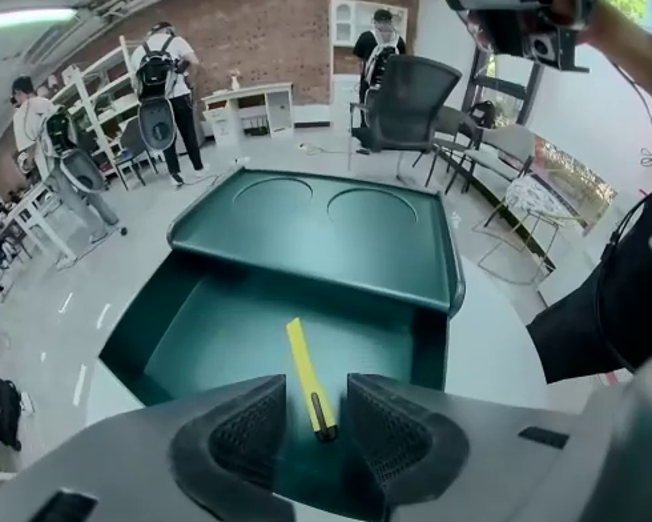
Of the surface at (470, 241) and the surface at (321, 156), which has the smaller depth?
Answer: The surface at (470, 241).
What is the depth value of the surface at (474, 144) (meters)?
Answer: 1.76 meters.
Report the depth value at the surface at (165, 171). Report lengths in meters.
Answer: 2.70 meters.
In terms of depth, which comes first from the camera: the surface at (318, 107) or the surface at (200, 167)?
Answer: The surface at (200, 167).
